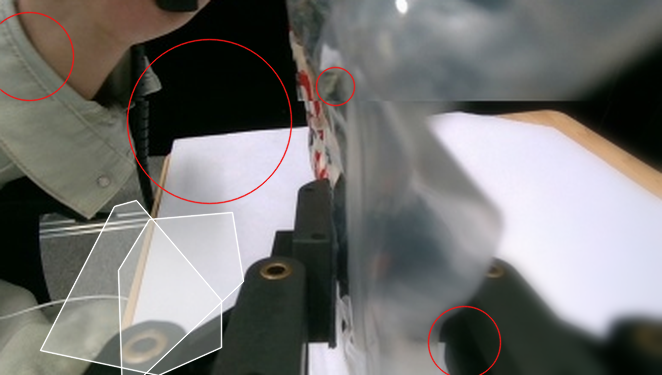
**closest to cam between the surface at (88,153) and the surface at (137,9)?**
the surface at (137,9)

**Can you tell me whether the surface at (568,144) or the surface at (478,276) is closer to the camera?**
the surface at (478,276)

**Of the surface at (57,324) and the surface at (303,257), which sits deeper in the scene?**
the surface at (57,324)

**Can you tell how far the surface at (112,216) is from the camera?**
around 1.325 meters

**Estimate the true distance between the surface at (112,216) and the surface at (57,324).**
around 1.120 meters

